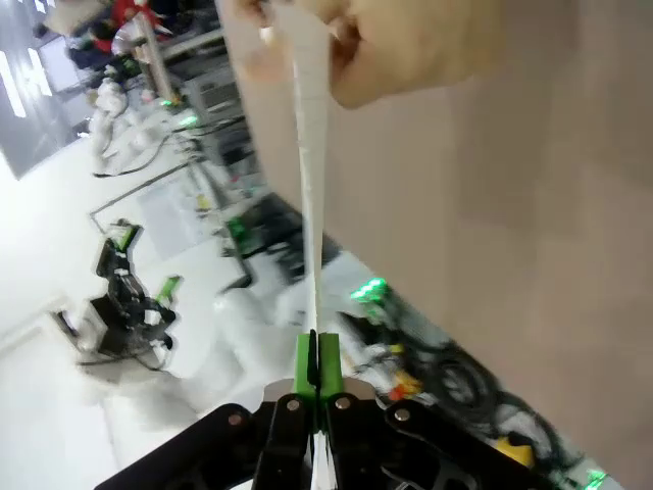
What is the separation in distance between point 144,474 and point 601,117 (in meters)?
0.280

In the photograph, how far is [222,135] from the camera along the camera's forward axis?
7.634 feet

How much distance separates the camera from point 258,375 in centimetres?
77.6

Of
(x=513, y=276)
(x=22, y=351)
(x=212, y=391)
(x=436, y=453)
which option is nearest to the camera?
(x=436, y=453)

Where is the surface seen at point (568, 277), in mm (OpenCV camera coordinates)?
(201, 20, 263)

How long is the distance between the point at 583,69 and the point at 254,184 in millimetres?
2953

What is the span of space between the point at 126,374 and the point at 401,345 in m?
0.658

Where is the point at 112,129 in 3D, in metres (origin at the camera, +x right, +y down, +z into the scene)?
(-1.331, -0.772, 1.950)

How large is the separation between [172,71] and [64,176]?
1.697m

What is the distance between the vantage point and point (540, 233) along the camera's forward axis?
273 mm

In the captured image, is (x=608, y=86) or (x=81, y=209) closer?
(x=608, y=86)

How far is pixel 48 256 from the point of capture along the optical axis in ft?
9.802

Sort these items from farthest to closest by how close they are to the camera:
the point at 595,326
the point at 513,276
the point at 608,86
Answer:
the point at 513,276
the point at 595,326
the point at 608,86

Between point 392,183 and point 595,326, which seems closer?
point 595,326

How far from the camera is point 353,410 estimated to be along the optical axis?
0.314 feet

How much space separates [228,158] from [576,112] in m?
2.444

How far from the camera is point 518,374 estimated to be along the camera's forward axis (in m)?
0.380

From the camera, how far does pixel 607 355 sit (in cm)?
25.0

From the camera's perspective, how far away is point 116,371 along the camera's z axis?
436 mm

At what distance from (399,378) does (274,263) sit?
2.901m

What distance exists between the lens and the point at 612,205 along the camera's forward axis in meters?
0.200

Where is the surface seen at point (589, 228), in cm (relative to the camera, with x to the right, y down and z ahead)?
(19.4, -1.9, 22.6)

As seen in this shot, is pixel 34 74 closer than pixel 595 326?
No
